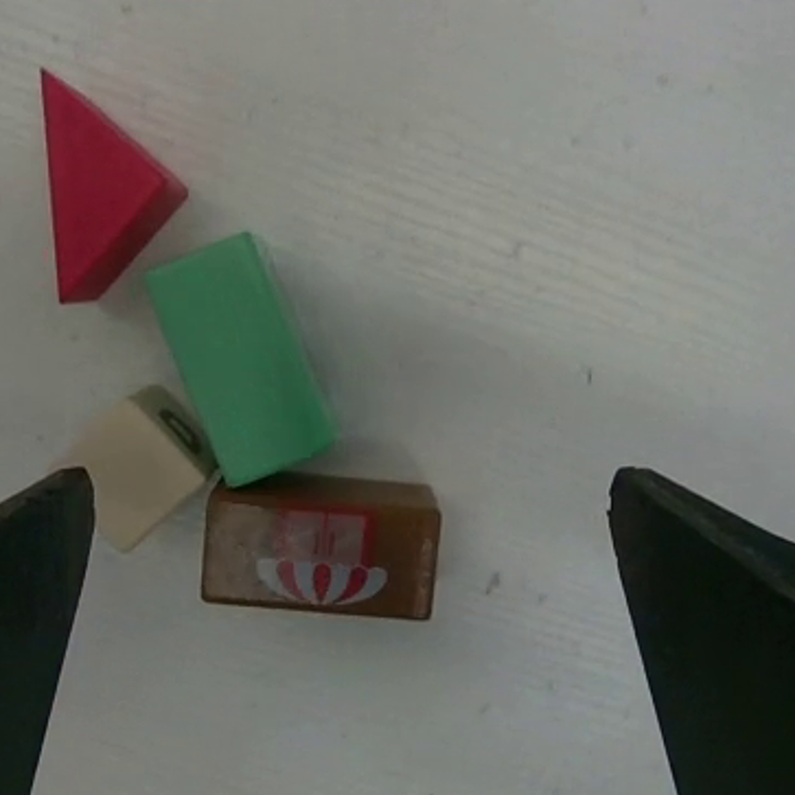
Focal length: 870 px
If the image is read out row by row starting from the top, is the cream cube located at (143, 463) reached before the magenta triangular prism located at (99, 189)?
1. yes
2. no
2
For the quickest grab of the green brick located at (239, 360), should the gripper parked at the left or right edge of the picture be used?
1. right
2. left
2
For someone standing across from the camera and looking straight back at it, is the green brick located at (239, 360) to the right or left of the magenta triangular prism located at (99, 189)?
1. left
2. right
1
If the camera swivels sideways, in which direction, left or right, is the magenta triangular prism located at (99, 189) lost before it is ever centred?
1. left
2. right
2
